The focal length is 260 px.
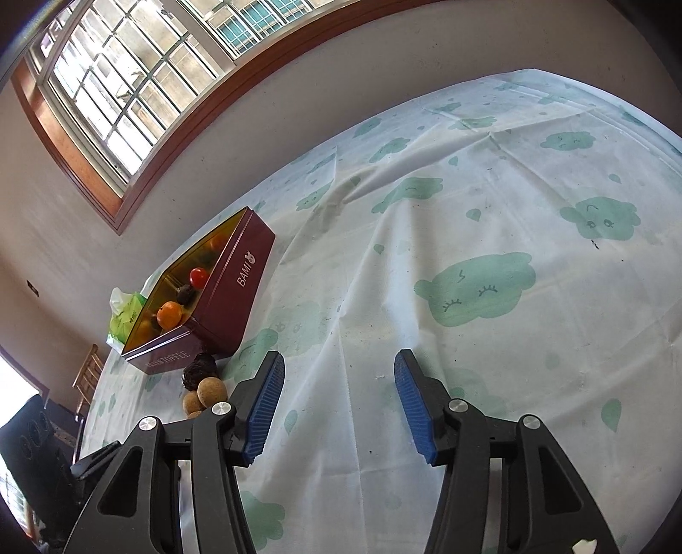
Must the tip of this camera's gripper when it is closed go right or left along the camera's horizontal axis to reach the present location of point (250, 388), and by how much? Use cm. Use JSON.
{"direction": "left", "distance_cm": 3.5}

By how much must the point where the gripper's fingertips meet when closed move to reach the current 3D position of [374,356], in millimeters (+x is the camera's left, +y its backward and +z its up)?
(-17, -4, 1)

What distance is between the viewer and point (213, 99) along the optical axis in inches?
19.01

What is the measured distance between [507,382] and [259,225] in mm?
284

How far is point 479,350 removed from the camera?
4.20 inches

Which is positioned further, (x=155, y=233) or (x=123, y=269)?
(x=123, y=269)

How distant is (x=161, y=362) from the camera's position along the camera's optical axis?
0.242 m

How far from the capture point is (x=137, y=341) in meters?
0.302

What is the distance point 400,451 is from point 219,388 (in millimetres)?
137

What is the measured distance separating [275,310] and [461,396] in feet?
0.492

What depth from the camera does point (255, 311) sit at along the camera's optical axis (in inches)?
8.97

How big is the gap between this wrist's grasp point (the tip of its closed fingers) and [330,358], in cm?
1.9

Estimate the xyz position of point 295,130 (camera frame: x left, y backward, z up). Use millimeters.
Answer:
(113, -567, 401)

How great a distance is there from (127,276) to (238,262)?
1176 mm

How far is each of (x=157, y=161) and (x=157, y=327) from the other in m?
0.582

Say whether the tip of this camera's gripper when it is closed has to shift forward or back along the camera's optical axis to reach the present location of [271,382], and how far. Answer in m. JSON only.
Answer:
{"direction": "back", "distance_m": 0.029}

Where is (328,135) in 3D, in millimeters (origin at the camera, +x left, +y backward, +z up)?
(29, -576, 387)

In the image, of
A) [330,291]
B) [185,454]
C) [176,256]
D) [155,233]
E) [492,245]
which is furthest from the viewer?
[155,233]

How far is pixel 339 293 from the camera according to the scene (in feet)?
0.595

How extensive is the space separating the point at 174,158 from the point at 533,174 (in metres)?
0.835

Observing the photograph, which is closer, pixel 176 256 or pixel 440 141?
pixel 440 141

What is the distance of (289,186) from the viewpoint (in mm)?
428

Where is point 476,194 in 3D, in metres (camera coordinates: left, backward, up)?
(-0.104, -0.171, 0.073)

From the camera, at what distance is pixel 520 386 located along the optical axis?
3.37 inches

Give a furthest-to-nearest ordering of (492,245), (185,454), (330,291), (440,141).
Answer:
(440,141) → (330,291) → (492,245) → (185,454)

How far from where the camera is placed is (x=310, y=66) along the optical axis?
44.4 cm

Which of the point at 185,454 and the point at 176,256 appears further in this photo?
the point at 176,256
